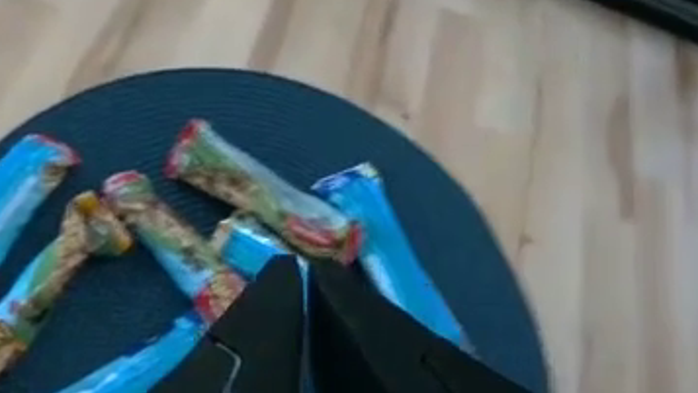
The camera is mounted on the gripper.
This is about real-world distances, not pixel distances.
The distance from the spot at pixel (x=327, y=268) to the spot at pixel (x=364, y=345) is 2.8 cm.
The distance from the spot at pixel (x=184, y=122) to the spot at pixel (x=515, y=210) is 23.7 cm.
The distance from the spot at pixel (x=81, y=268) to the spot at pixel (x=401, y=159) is 22.6 cm.
